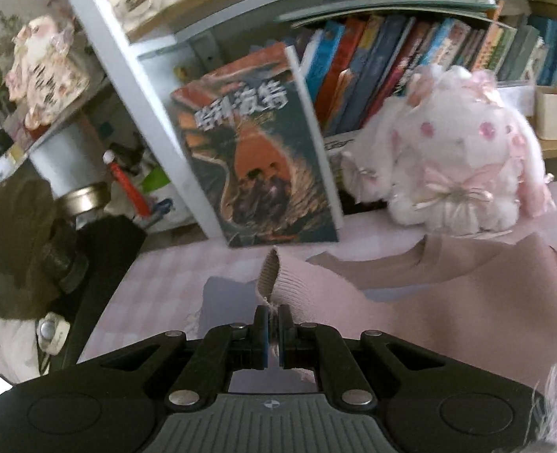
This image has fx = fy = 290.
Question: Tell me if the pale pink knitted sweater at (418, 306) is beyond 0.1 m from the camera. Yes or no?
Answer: Yes.

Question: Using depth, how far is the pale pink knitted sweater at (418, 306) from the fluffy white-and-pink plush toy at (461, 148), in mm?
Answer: My estimate is 153 mm.

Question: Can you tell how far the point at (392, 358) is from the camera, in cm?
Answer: It's about 6.8 cm away.

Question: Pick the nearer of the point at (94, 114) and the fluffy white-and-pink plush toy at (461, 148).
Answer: The fluffy white-and-pink plush toy at (461, 148), it seems.

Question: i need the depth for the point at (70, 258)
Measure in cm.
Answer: Estimated at 41.2 cm.

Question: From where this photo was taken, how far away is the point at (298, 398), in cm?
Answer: Depth: 5.5 cm.

